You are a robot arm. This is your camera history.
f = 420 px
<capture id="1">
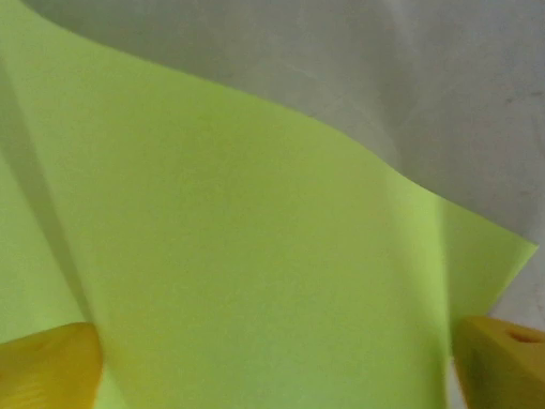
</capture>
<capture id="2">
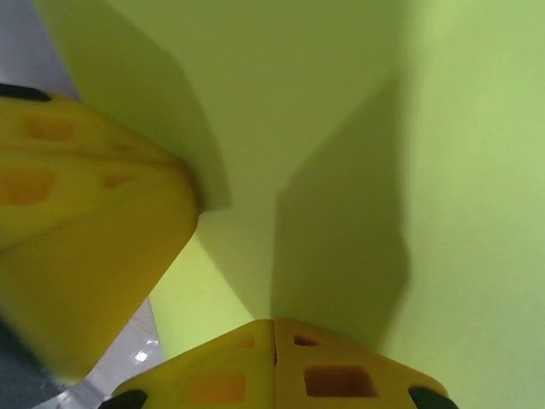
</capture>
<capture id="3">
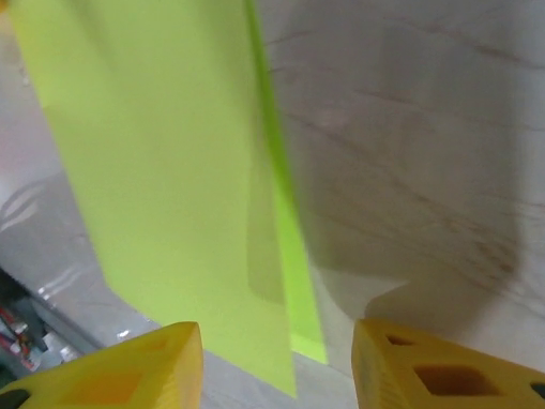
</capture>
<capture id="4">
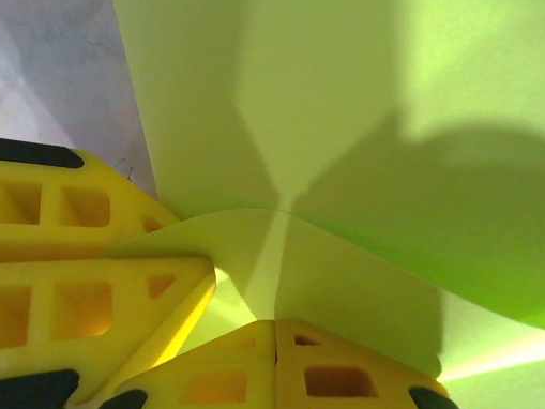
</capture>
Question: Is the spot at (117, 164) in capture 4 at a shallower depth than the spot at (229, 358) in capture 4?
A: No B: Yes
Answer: A

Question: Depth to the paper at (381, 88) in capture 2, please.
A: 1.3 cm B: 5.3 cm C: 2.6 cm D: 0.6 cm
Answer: B

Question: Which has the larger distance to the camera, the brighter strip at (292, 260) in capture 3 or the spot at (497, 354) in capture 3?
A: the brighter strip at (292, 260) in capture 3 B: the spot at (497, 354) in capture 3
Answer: A

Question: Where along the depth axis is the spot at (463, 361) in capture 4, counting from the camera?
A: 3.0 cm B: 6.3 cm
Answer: B

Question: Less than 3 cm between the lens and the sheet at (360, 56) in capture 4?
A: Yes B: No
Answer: B

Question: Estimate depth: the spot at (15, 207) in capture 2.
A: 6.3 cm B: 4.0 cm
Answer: A

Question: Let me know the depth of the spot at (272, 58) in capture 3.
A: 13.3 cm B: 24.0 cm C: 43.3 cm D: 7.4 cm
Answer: D

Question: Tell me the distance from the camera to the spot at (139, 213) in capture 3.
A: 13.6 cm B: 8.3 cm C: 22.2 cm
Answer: A

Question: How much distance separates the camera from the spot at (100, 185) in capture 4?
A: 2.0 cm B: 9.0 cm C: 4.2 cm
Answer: B

